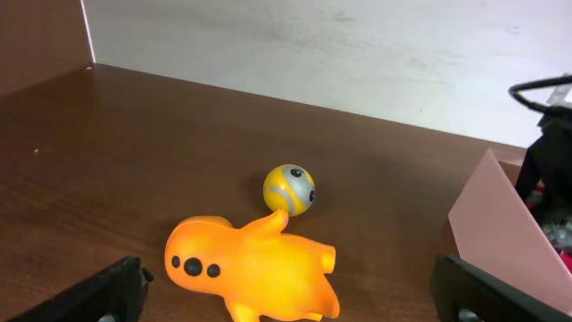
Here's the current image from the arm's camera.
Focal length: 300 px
farther object (the surface at (63, 207) | the surface at (260, 153)):
the surface at (260, 153)
measured distance the surface at (31, 156) to the surface at (431, 317):
0.48 m
d(the surface at (260, 153), the surface at (63, 207)):
0.24 m
depth at the surface at (565, 179):
0.21 m
the surface at (489, 236) depth (from camera):
0.26 m
camera depth of the surface at (31, 156):
0.38 m
the surface at (431, 317) camera range:
0.26 m
